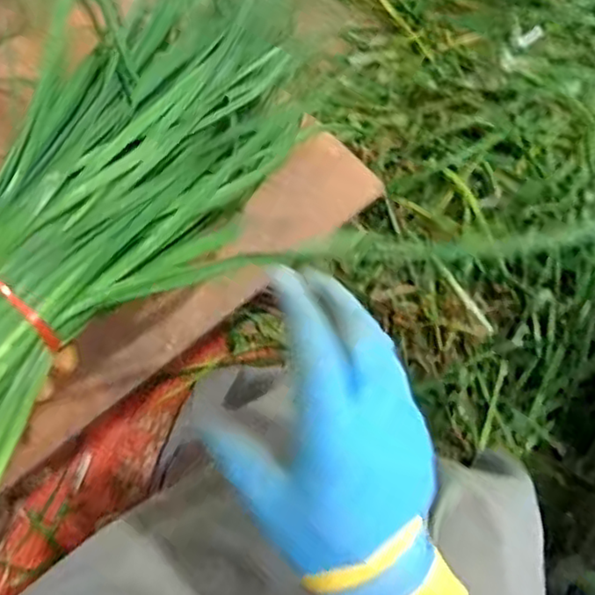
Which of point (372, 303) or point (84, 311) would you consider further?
point (372, 303)

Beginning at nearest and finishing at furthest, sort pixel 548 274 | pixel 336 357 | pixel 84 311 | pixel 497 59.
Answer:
1. pixel 336 357
2. pixel 84 311
3. pixel 548 274
4. pixel 497 59

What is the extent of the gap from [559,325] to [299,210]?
0.387 meters

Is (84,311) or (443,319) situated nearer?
(84,311)

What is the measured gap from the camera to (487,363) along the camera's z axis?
0.865 meters

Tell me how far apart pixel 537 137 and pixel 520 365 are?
302mm

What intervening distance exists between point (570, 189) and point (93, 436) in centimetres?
68.4

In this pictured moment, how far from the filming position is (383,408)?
0.314 meters

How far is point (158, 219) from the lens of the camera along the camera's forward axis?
0.376 meters

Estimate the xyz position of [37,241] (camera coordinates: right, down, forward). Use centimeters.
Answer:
(-13.9, -3.0, 32.1)

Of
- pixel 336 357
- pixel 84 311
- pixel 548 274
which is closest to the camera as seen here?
pixel 336 357

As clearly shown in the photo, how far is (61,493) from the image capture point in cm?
82.2

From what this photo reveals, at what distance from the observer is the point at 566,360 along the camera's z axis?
2.766 feet

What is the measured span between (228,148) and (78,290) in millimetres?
142

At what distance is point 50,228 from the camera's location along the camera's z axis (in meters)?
0.325

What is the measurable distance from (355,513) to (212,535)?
191 mm

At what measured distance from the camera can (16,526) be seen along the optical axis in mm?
803

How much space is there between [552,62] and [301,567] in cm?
91.5

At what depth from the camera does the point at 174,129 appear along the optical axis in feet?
1.217

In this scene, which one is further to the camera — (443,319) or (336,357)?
(443,319)

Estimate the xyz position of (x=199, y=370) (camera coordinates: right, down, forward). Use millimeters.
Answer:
(-134, 91, 865)

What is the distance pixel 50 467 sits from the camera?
0.831 meters

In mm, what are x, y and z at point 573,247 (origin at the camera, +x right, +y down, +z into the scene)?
(328, -71, 832)
